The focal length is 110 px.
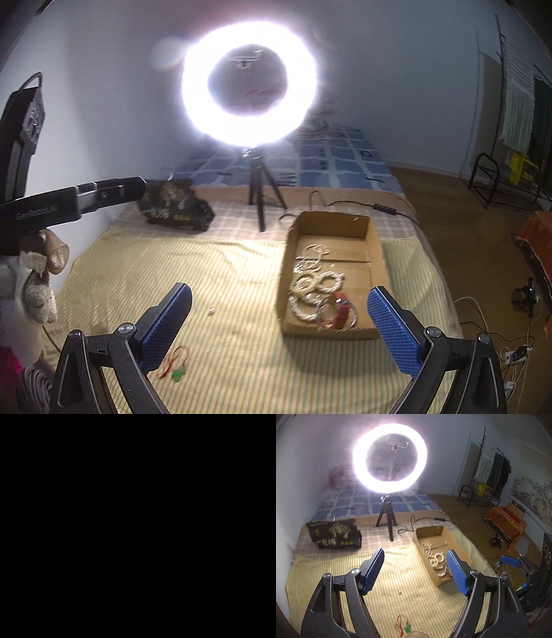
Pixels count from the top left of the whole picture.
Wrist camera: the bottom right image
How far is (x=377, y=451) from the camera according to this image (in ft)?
0.902

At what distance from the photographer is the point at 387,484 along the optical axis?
1.201 ft

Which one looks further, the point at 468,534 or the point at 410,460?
the point at 468,534

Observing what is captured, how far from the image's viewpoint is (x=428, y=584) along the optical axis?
0.334m

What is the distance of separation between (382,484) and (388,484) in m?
0.027

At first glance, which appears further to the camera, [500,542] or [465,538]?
[500,542]

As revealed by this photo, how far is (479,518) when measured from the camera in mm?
1589

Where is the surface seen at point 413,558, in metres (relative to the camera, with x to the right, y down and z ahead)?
(-0.001, 0.145, 0.419)

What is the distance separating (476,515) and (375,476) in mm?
1810

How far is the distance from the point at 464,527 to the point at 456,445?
1.536 m

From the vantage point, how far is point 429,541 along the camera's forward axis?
503 millimetres

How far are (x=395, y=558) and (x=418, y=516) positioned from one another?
34.2 centimetres

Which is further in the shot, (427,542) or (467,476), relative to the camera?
(467,476)

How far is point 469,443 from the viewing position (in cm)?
151.3

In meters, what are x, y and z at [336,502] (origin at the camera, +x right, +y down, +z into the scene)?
(-0.631, -0.167, 0.685)

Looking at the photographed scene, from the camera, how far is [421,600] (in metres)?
0.283

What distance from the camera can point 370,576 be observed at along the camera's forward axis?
0.078 meters

